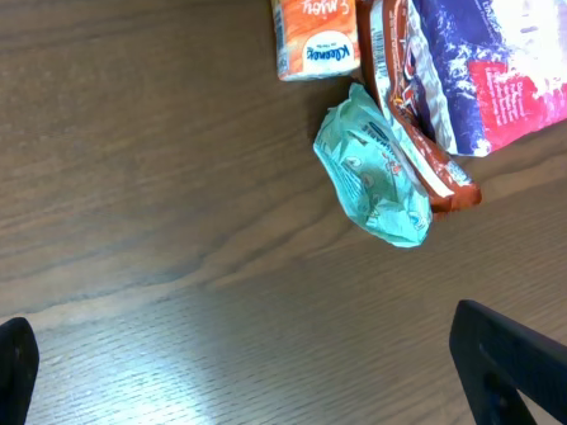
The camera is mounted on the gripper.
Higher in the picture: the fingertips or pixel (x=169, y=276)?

Pixel (x=169, y=276).

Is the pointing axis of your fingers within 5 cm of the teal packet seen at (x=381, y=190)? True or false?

False.

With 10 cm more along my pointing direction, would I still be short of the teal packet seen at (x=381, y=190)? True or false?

True.

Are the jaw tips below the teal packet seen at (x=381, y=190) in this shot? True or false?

True.

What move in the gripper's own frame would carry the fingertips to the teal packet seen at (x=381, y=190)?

Right by 10.0 cm, down by 4.3 cm, forward by 18.5 cm.

